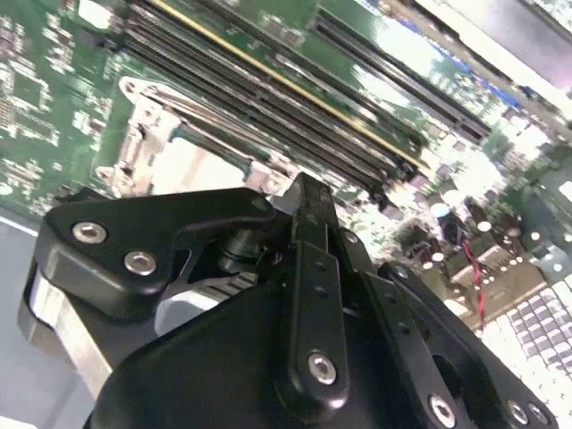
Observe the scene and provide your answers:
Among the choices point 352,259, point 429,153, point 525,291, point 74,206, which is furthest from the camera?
point 525,291

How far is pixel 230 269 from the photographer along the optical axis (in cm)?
10.8

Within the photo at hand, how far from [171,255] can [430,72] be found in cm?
13.3

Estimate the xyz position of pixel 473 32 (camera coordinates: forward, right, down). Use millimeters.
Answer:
(78, 42, -40)

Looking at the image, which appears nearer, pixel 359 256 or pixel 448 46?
pixel 448 46

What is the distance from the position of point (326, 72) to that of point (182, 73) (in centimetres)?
6.4

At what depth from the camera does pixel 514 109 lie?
0.156 metres

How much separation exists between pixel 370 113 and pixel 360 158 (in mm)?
23

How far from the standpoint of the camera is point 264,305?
81mm

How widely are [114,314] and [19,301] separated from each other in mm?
172

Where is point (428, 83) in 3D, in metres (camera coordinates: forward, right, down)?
(0.149, 0.061, -0.055)

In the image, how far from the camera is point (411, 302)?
0.350 ft

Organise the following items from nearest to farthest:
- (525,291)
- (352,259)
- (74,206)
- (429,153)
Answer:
(74,206)
(352,259)
(429,153)
(525,291)

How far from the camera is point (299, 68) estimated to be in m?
0.153

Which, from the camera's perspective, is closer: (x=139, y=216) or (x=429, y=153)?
(x=139, y=216)

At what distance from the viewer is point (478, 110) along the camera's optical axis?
15.8 centimetres

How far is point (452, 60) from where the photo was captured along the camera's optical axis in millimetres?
147

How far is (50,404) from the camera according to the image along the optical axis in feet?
0.557

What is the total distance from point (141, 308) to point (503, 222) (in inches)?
7.35

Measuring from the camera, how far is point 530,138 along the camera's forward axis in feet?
0.535

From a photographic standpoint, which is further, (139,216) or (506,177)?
(506,177)

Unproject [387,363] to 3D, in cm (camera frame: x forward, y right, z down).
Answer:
(7.5, 2.2, 3.2)

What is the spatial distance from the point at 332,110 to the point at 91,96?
11.7 centimetres
